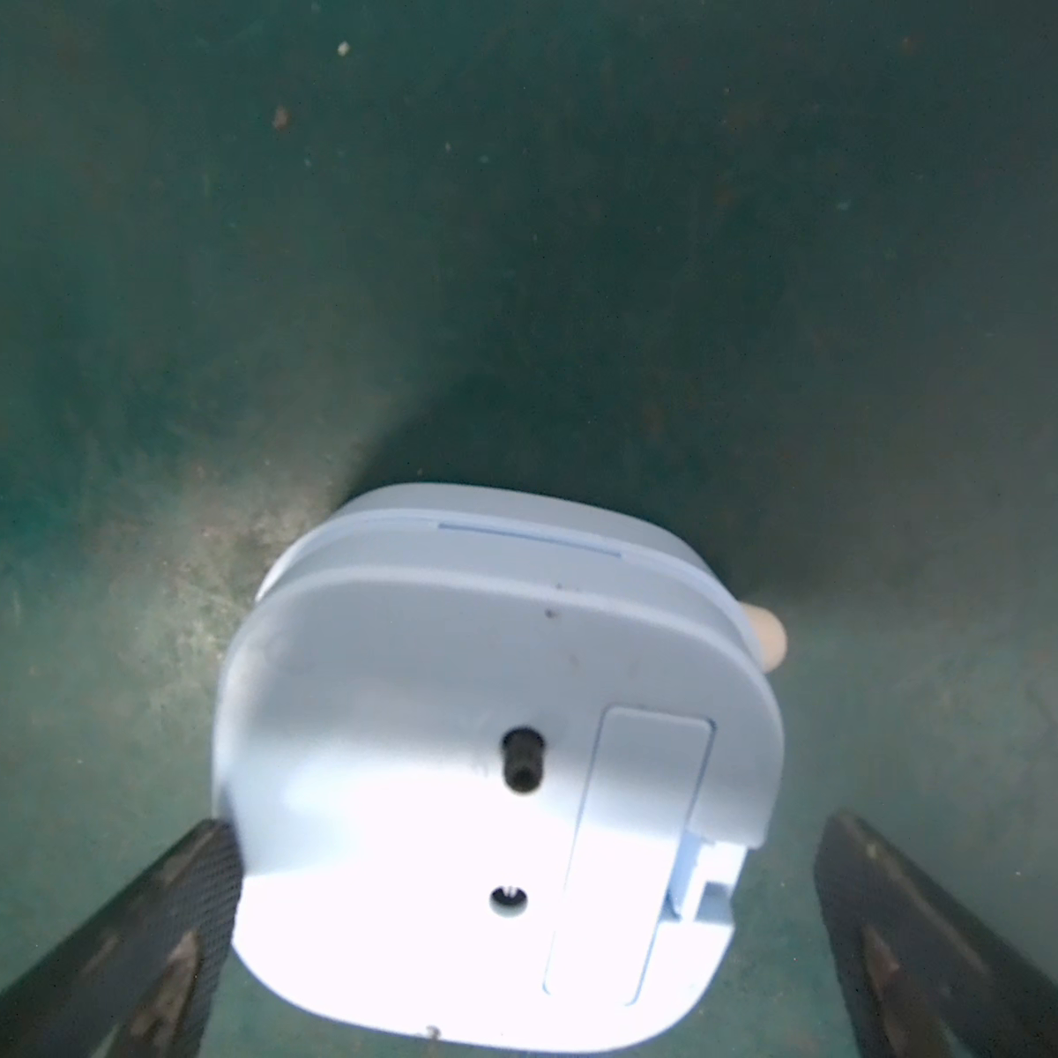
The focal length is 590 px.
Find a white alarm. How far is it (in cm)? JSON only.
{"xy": [498, 729], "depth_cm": 8.7}
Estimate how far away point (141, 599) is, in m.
0.133
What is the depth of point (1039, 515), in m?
0.121
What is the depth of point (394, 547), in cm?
8.8
